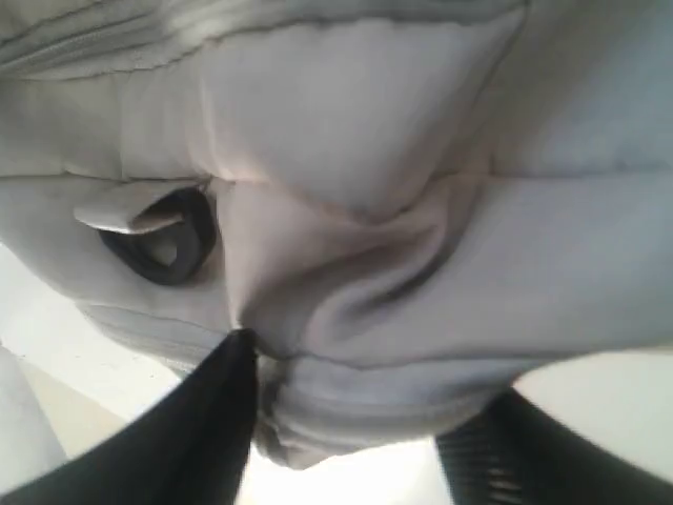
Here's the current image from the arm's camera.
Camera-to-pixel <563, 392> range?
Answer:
28.8 cm
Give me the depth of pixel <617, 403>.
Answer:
27.3 cm
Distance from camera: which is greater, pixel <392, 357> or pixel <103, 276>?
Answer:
pixel <103, 276>
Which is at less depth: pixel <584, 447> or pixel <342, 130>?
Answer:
pixel <584, 447>
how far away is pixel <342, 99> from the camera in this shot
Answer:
10.0 cm
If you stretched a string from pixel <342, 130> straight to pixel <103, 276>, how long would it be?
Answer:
7.5 cm
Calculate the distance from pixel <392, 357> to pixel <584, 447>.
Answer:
3.3 cm
